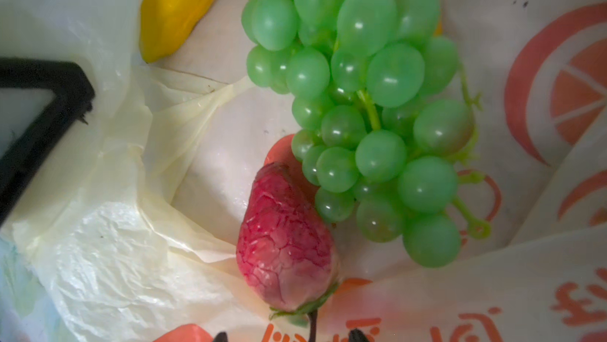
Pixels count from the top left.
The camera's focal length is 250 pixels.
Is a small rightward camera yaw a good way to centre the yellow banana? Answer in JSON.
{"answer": "no"}
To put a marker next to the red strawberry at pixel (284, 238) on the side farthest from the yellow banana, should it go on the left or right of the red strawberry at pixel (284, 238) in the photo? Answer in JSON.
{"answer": "right"}
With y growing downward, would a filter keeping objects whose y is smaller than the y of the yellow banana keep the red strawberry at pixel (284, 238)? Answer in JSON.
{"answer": "no"}
